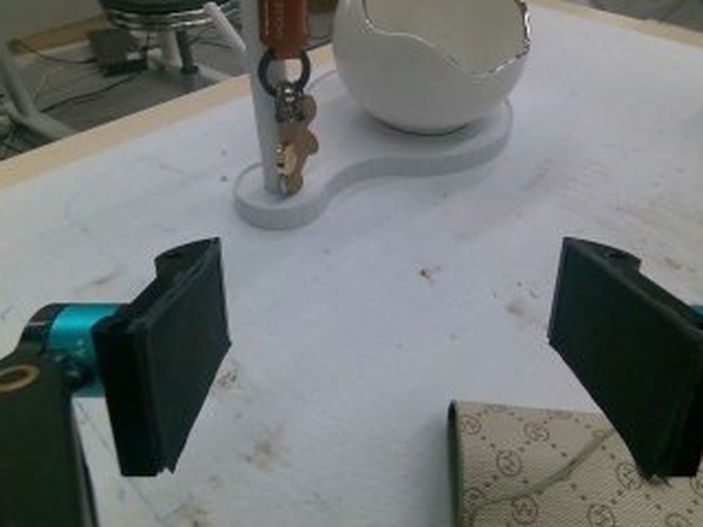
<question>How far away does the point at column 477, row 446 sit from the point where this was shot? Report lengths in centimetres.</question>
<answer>16.8</answer>
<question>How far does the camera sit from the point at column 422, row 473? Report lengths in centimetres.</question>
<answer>18.8</answer>
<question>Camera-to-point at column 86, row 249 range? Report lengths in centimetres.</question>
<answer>27.4</answer>
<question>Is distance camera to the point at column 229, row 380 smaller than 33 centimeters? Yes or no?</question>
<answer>yes</answer>
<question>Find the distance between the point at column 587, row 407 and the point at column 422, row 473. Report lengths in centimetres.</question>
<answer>8.1</answer>
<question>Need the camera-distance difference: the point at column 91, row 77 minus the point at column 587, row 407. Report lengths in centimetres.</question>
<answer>162.3</answer>
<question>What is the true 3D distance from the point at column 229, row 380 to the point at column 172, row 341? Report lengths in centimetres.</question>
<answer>14.5</answer>
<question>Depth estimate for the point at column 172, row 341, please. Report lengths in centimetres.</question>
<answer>7.9</answer>
